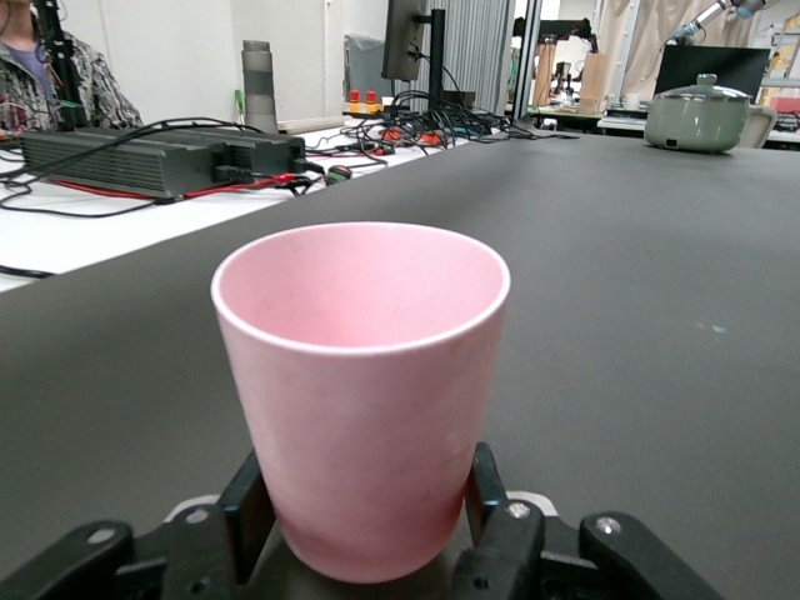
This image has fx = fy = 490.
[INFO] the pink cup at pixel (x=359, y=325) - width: 0.059 m
